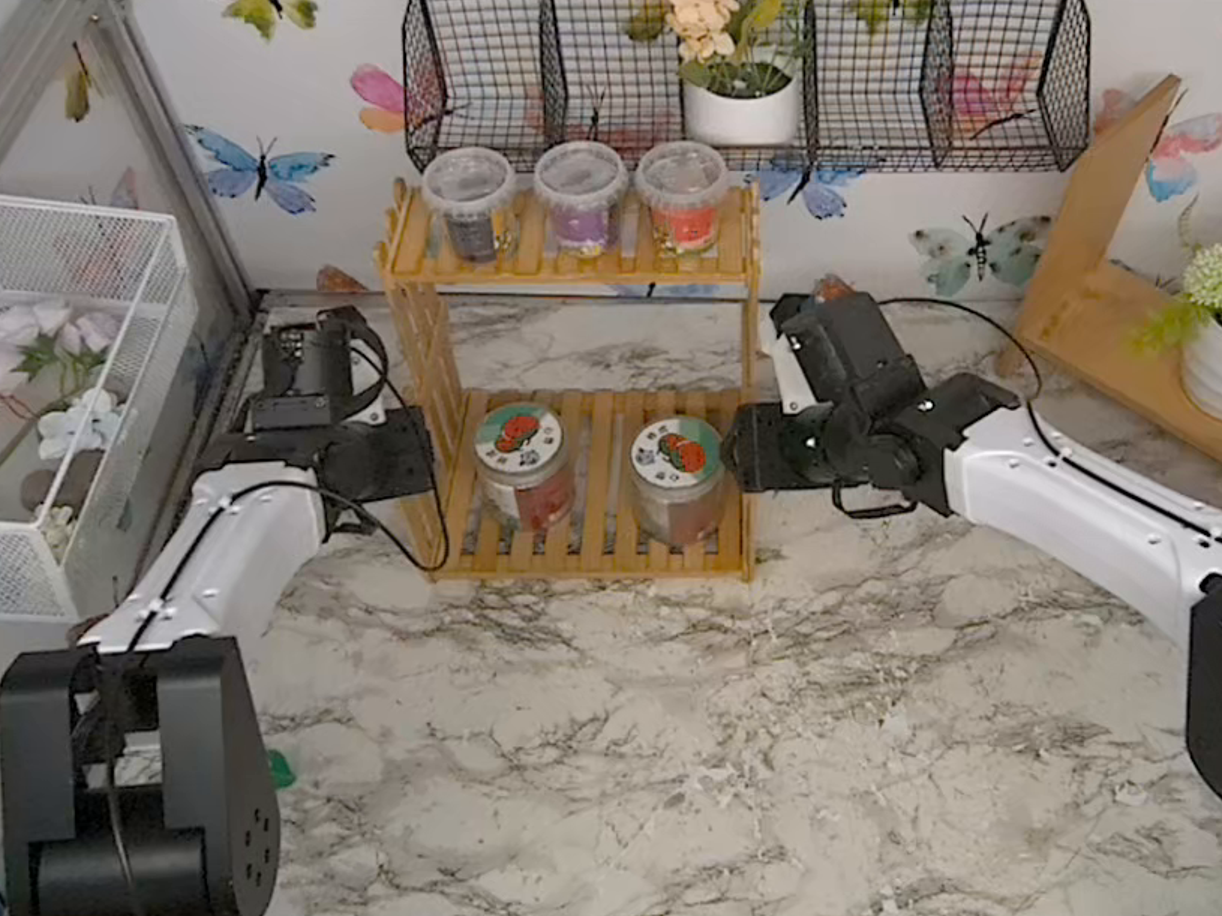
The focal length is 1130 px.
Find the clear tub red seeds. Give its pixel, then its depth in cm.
(675, 179), 84.7 cm
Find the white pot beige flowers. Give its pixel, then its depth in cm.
(739, 21), 87.9 cm
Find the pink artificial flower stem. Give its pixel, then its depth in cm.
(36, 354), 75.5 cm
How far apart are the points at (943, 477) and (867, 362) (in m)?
0.10
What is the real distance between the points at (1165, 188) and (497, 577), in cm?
76.7
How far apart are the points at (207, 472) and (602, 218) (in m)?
0.34
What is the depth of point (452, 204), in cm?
83.1
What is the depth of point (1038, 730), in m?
0.92
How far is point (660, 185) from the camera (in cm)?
83.8
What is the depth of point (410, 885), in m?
0.85
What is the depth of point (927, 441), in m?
0.67
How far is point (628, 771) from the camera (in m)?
0.91
